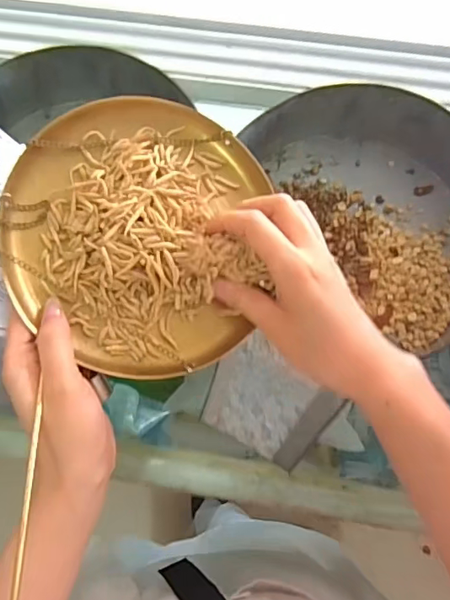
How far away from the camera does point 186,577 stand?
468 mm

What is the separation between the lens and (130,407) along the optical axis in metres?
0.80

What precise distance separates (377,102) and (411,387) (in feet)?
1.05

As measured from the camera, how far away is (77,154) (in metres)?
0.33

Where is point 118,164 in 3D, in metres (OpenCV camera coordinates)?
(-0.070, -0.086, 0.325)

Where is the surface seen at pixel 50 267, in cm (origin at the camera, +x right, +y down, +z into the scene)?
(-11.3, -2.0, 31.7)

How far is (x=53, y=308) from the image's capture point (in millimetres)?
304

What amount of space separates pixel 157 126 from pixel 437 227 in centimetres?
32.6

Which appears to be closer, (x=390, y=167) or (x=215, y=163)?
(x=215, y=163)

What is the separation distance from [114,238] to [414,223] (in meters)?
0.35

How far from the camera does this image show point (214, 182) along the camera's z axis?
0.36 m

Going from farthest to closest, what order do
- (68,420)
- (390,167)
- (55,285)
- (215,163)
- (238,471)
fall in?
(390,167), (238,471), (215,163), (55,285), (68,420)

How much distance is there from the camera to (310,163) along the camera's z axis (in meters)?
0.56

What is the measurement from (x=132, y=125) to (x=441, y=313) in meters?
0.34

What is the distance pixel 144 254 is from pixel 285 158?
29.8cm

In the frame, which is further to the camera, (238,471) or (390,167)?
(390,167)

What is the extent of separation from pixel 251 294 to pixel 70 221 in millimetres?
126

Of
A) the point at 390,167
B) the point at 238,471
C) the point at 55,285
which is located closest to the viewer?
the point at 55,285

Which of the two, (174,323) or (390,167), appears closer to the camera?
(174,323)

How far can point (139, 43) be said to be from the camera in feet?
1.86

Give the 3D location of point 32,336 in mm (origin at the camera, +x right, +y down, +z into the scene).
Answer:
(-119, 23, 299)

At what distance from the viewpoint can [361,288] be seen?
19.88 inches

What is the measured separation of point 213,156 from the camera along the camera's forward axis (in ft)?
1.18
